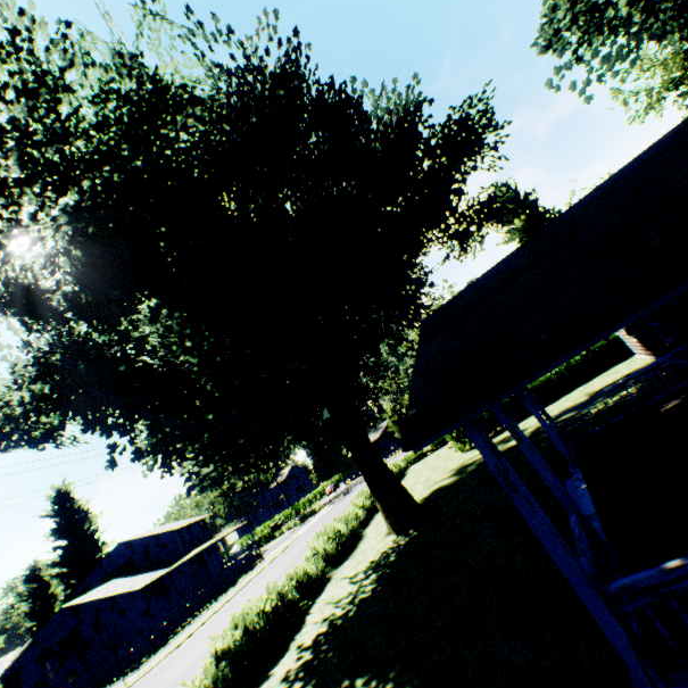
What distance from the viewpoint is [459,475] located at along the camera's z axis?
19.4 meters

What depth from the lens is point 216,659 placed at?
37.3 feet

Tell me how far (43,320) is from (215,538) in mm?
41015

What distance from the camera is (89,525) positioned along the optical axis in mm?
60085

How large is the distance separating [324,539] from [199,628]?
1379 centimetres

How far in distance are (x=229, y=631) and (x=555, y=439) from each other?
1183 cm

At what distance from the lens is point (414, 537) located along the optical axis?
14.3 meters

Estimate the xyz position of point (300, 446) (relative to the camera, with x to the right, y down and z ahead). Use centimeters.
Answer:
(-283, 687, 2457)

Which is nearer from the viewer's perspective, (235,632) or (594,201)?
(594,201)

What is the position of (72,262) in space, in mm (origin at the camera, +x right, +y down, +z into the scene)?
(-7862, -2384, 10711)

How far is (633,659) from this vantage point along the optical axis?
12.5ft

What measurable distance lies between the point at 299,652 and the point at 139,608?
3132 centimetres

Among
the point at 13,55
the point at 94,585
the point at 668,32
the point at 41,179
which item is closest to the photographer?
the point at 41,179

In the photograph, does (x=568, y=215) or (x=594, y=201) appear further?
(x=568, y=215)

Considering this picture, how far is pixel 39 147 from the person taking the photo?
918cm

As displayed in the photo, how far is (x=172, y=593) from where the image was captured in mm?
38075

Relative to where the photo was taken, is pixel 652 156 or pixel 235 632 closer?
pixel 652 156

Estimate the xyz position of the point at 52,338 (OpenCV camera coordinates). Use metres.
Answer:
(-10.27, -0.21, 13.10)

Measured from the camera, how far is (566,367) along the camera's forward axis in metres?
23.0

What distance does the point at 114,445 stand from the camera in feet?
32.1

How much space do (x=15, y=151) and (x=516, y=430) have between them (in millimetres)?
13164

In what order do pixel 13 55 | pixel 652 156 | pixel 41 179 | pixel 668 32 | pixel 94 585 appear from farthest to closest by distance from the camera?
1. pixel 94 585
2. pixel 668 32
3. pixel 13 55
4. pixel 41 179
5. pixel 652 156

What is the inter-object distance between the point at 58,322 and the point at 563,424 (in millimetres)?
19603
